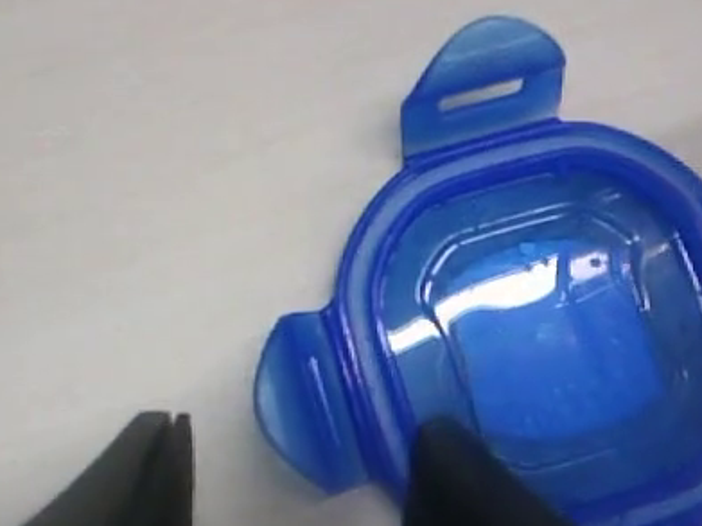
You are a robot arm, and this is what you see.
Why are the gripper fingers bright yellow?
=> They aren't yellow; they're dark.
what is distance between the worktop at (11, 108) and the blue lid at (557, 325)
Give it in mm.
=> Approximately 122 millimetres.
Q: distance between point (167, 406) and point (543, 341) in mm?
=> Approximately 76 millimetres.
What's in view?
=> A translucent plastic lid or shallow container with tabs lies on a pale surface, with two dark gripper fingers at the bottom edge.
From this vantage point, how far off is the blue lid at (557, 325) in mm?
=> Approximately 179 millimetres.
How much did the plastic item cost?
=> The photo can't show its price.
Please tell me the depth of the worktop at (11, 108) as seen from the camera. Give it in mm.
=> Approximately 186 millimetres.
